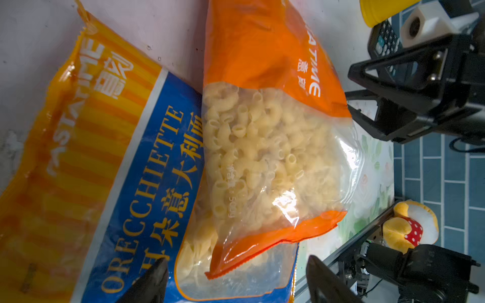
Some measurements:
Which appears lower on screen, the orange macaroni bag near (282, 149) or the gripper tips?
the gripper tips
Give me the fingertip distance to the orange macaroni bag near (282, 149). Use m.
0.076 meters
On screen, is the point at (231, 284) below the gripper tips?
yes
